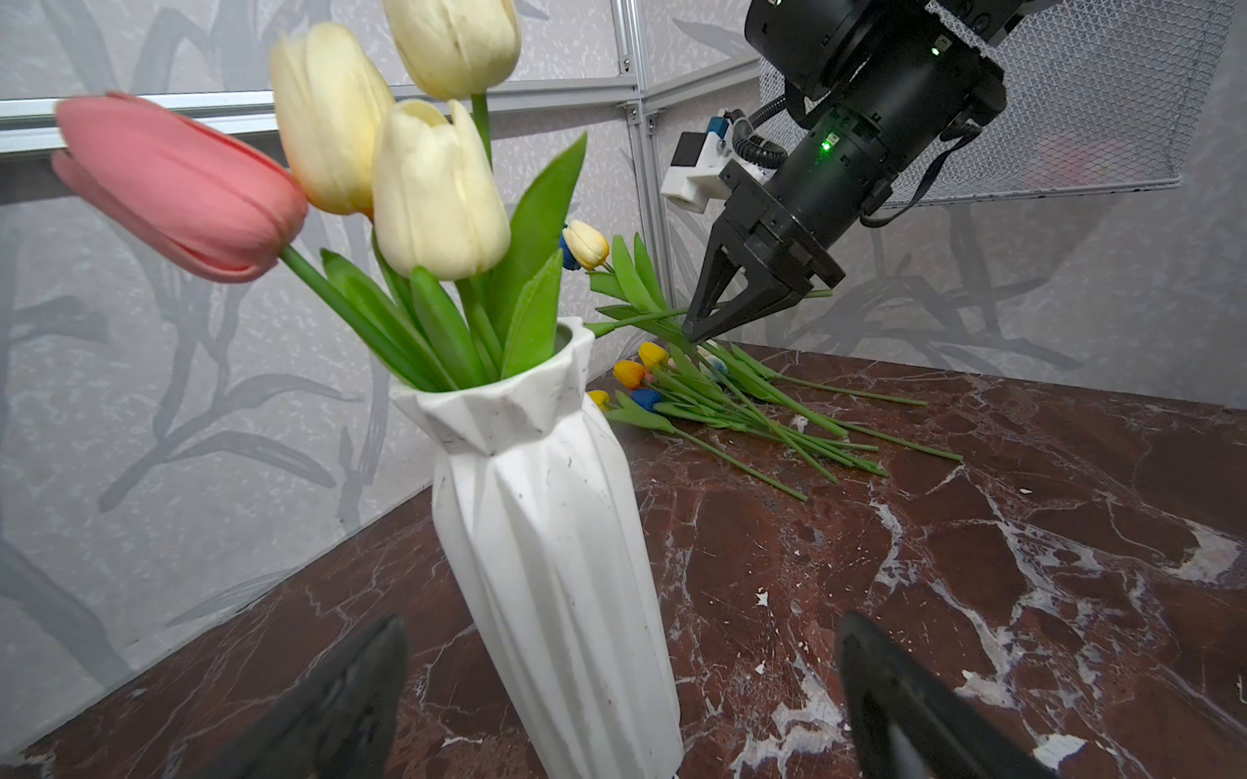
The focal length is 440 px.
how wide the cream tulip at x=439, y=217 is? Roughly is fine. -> 3 centimetres
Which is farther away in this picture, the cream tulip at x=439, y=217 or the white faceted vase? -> the white faceted vase
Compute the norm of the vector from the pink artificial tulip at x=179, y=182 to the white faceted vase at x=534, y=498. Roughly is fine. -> 12 centimetres
